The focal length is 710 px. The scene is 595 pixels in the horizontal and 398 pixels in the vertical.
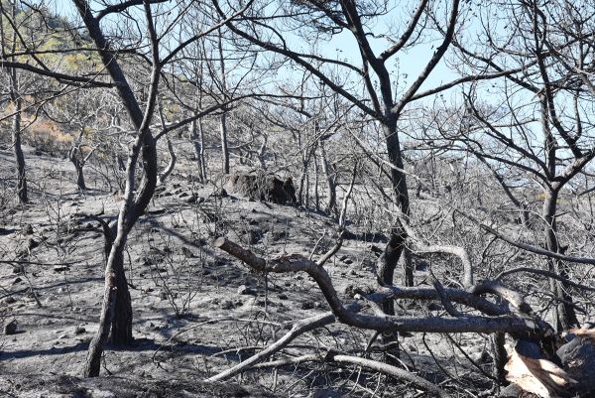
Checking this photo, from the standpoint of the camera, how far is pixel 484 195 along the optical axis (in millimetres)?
10516

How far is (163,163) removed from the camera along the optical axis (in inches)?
1094

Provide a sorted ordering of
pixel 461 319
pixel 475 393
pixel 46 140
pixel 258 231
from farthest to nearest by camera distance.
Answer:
1. pixel 46 140
2. pixel 258 231
3. pixel 475 393
4. pixel 461 319

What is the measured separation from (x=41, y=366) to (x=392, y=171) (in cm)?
407

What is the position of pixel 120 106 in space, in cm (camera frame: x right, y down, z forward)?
(-498, -259, 1992)

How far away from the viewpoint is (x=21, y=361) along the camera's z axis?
7230mm

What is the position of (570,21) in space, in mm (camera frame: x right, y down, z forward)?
(2658, -1727, 6895)

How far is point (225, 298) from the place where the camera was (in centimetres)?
956

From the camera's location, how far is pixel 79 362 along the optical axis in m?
7.07

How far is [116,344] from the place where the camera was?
745cm

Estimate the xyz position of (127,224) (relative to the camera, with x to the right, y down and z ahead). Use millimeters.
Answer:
(-1413, 214, 5887)

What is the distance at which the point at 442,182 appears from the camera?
29.6 feet

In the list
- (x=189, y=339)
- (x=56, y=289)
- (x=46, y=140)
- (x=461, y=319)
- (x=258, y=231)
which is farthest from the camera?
(x=46, y=140)

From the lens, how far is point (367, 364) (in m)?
4.34

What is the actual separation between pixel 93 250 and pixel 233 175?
14.2 feet

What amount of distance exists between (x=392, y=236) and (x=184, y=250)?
4807 millimetres

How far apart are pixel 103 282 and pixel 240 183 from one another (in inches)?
212

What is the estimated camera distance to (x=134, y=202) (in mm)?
6340

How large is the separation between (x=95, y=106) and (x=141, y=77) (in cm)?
1099

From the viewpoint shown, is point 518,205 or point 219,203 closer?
point 518,205

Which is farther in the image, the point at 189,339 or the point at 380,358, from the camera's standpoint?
the point at 189,339

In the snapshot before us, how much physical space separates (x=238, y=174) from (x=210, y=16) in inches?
299

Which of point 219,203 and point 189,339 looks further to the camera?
point 219,203
